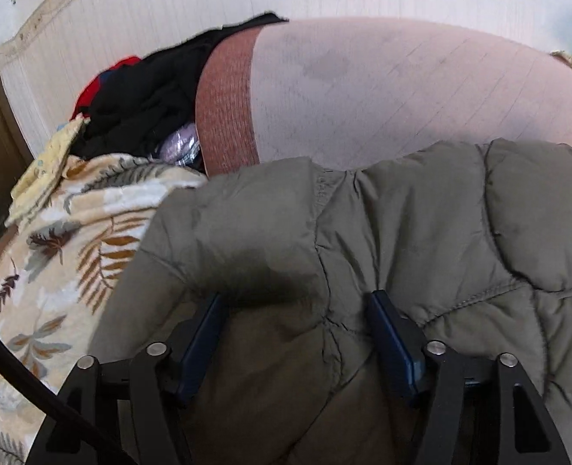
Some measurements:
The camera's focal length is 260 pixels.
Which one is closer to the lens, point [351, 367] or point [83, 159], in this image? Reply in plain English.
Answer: When point [351, 367] and point [83, 159] are compared by distance to the camera, the closer is point [351, 367].
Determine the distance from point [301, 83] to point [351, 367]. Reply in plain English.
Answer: The 3D distance between point [301, 83] and point [351, 367] comes to 27.8 centimetres.
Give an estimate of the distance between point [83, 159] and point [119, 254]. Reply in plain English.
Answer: The estimated distance from point [119, 254] to point [83, 159] is 27.8 centimetres.
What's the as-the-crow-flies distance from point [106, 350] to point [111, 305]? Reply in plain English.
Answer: A string stretched from point [106, 350] to point [111, 305] would measure 3.0 centimetres.
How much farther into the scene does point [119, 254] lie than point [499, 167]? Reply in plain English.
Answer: The difference in camera distance, point [119, 254] minus point [499, 167], is 18.4 centimetres.
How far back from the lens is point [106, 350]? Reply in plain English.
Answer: The estimated depth of point [106, 350] from the camera is 11.6 centimetres.
